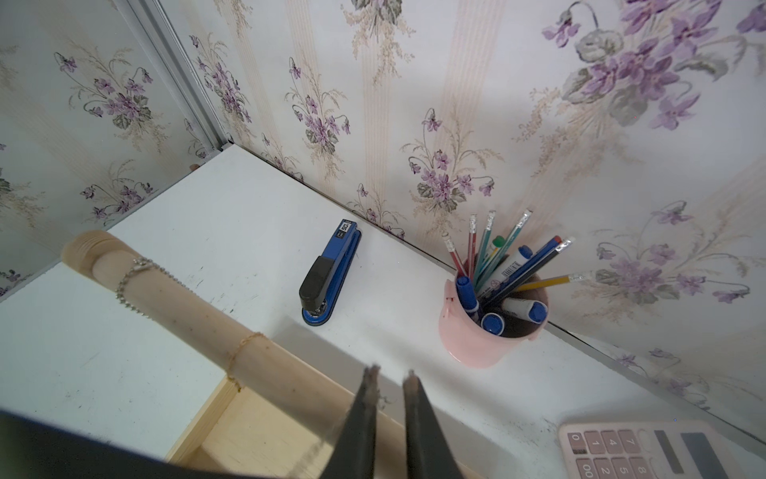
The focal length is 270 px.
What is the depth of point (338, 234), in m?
0.40
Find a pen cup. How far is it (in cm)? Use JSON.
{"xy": [474, 346], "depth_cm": 28.6}
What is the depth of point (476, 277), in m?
0.30
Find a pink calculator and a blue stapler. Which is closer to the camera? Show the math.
Pink calculator: pixel (674, 450), depth ≈ 27.3 cm
Blue stapler: pixel (323, 283), depth ≈ 34.4 cm
Comparison: 27.3 < 34.4
Closer: pink calculator
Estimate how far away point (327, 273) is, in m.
0.35
